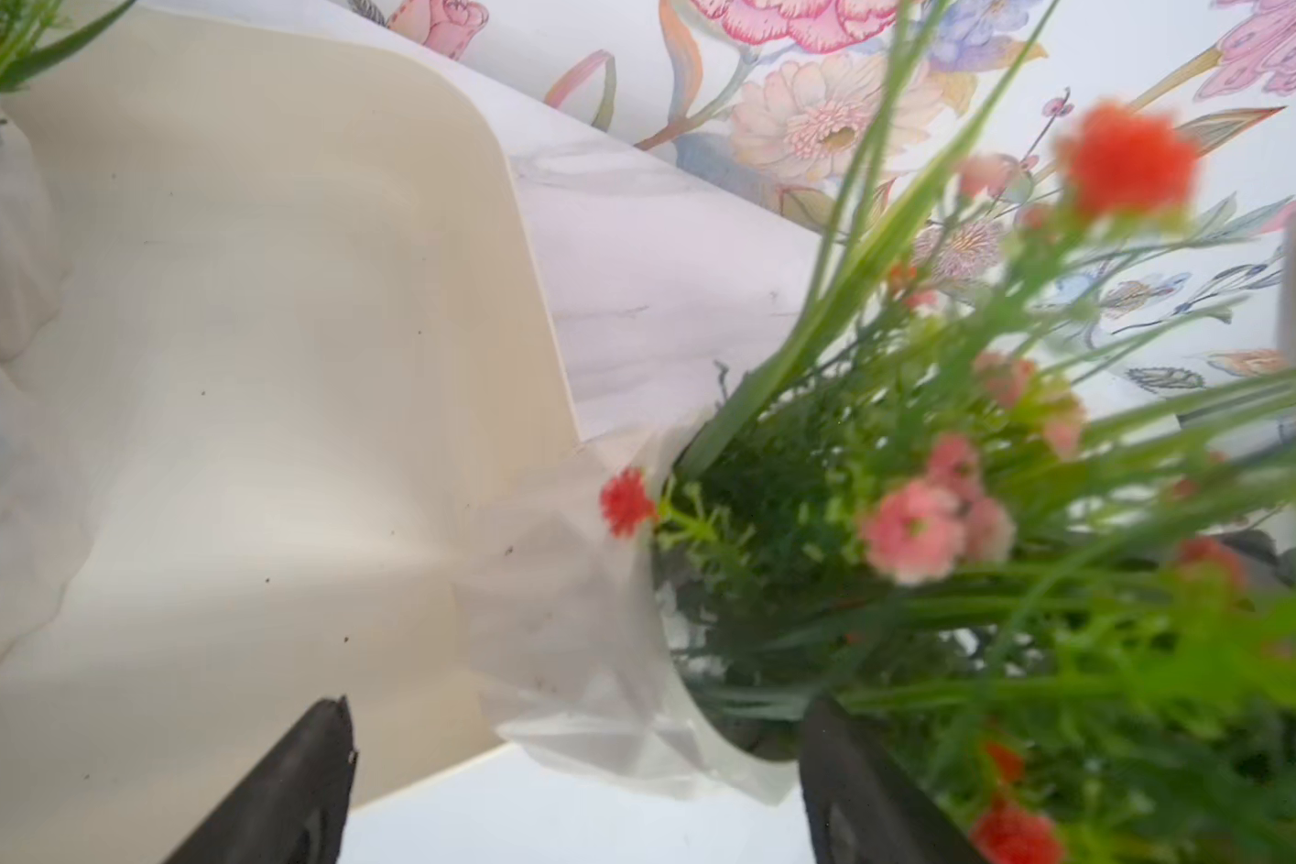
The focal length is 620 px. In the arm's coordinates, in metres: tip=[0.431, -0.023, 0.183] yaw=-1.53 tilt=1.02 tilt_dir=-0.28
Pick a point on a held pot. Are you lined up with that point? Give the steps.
Held pot: at (585, 657)
Spot straight below the gripper: (373, 731)
Error right in the picture ≈ 0.018 m
Error up in the picture ≈ 0.013 m
Picture right, in the arm's axes = (cos(yaw), sin(yaw)) = (cos(-1.53), sin(-1.53)) = (0.041, -0.999)
Picture up, in the arm's axes = (-sin(yaw), cos(yaw)) = (0.999, 0.041)
Move = error right · picture right + error up · picture up = 0.018 · (0.041, -0.999) + 0.013 · (0.999, 0.041) = (0.014, -0.017) m
Goal = tip + move = (0.431, -0.023) + (0.014, -0.017) = (0.445, -0.040) m
Distance to move = √(0.014² + (-0.017)²) = 0.022 m
Lined up (within 0.02 m)? 0.022 ≥ 0.02, so no
